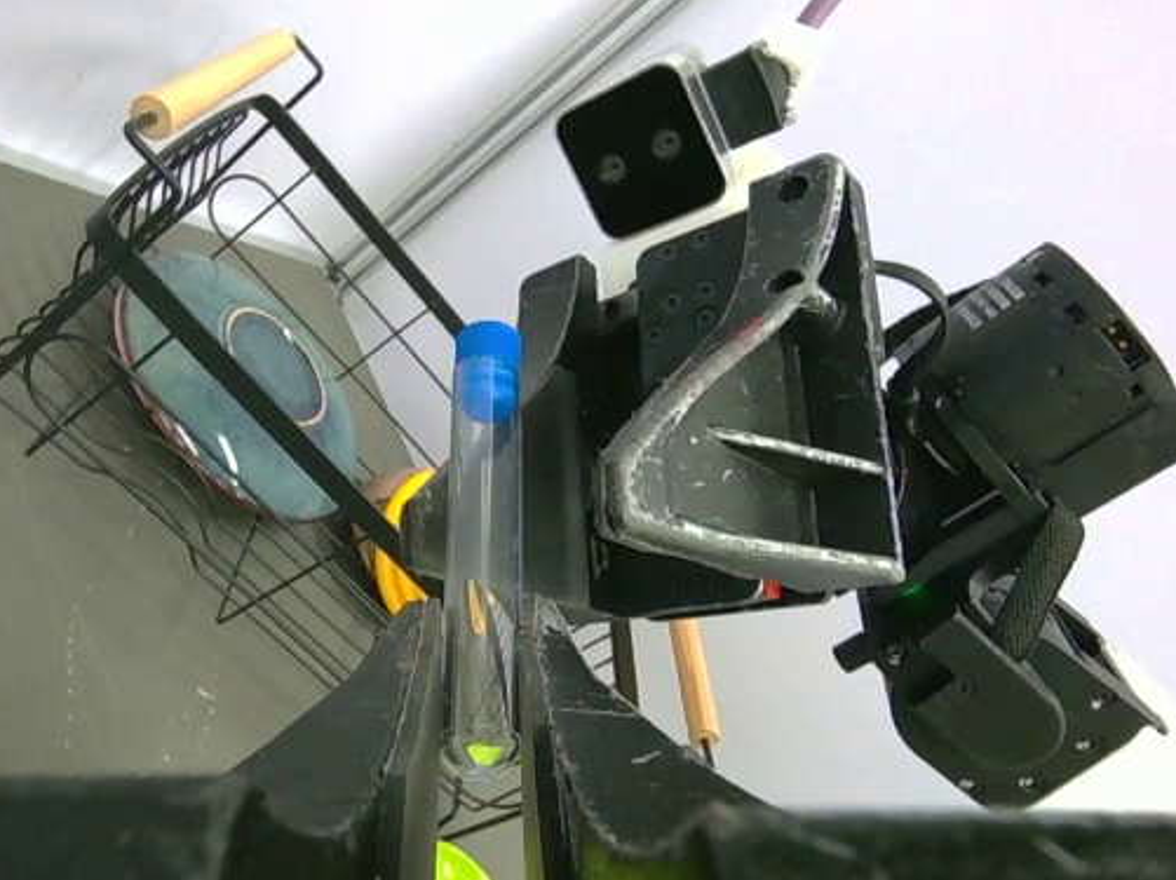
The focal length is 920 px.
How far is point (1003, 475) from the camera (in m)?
0.259
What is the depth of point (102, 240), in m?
0.386
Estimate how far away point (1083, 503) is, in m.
0.264
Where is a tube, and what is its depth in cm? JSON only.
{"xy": [480, 599], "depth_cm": 14.2}
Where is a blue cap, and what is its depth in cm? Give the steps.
Pixel: (491, 346)
Endpoints: (459, 370), (518, 373)
Apparent size = √((518 - 459)² + (373 - 370)²) = 59 px
Actual size ≈ 1.1 cm
Depth = focal length × actual size / apparent size = 920 × 1.1 / 59 = 17.2 cm
